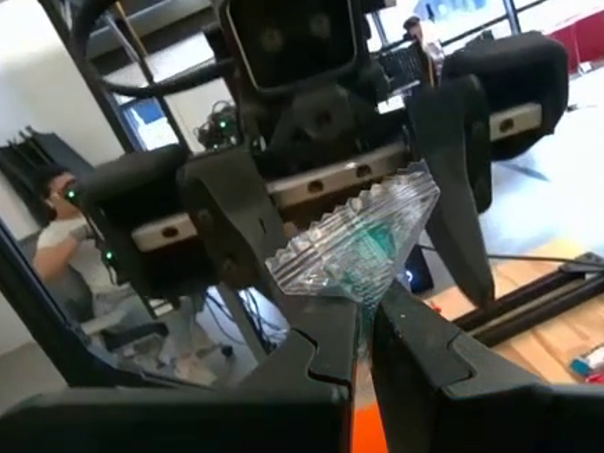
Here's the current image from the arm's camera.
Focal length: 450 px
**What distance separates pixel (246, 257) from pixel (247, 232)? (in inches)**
Close to 0.9 in.

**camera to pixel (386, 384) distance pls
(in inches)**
Depth: 3.4 in.

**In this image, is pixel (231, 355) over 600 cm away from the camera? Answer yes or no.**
No

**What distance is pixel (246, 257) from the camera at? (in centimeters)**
Maybe 16.7 cm.

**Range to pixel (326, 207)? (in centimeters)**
Pixel (326, 207) sits about 18.0 cm away.

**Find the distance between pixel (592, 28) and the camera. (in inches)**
Looks like 165.9 in.

